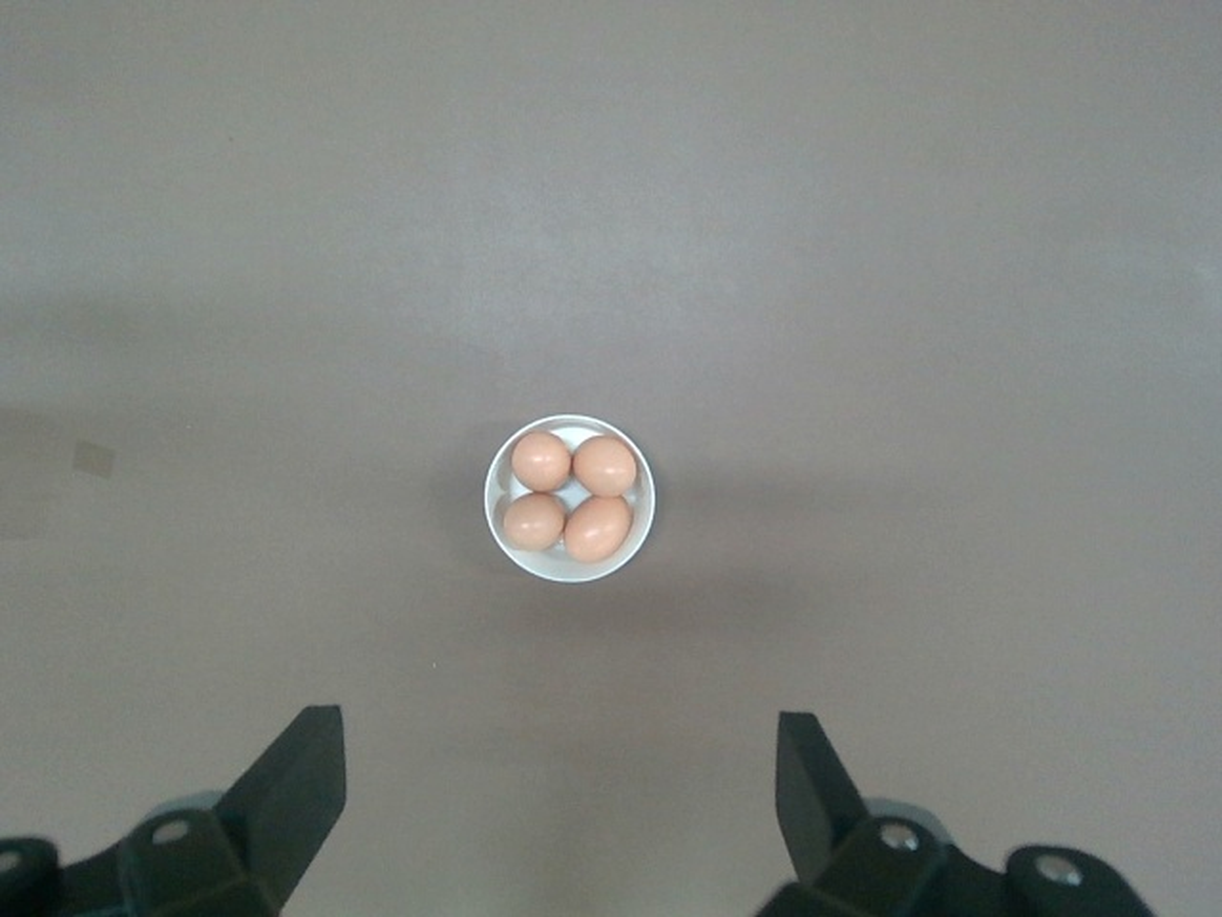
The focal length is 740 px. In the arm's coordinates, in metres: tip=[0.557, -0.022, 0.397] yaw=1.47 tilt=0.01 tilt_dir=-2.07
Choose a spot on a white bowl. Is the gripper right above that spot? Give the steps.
White bowl: at (554, 564)
Where the gripper would land: (598, 490)
Offset right in the image ≈ -0.032 m
Offset up in the image ≈ -0.054 m
Image right, in the arm's axes = (cos(yaw), sin(yaw)) = (cos(1.47), sin(1.47)) = (0.101, 0.995)
Image up, in the arm's axes = (-sin(yaw), cos(yaw)) = (-0.995, 0.101)
Move = offset right × image right + offset up × image up = -0.032 × (0.101, 0.995) + (-0.054) × (-0.995, 0.101) = (0.050, -0.037) m
Target = tip + move = (0.557, -0.022) + (0.050, -0.037) = (0.607, -0.059) m
Distance to move = √(0.050² + (-0.037)²) = 0.062 m
Lined up (within 0.02 m)? 0.062 ≥ 0.02, so no
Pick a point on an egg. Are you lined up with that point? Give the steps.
Egg: at (596, 530)
Where the gripper would land: (598, 490)
Offset right in the image ≈ -0.001 m
Offset up in the image ≈ -0.029 m
Image right, in the arm's axes = (cos(yaw), sin(yaw)) = (cos(1.47), sin(1.47)) = (0.101, 0.995)
Image up, in the arm's axes = (-sin(yaw), cos(yaw)) = (-0.995, 0.101)
Move = offset right × image right + offset up × image up = -0.001 × (0.101, 0.995) + (-0.029) × (-0.995, 0.101) = (0.029, -0.004) m
Target = tip + move = (0.557, -0.022) + (0.029, -0.004) = (0.586, -0.026) m
Distance to move = √(0.029² + (-0.004)²) = 0.029 m
Lined up (within 0.02 m)? 0.029 ≥ 0.02, so no
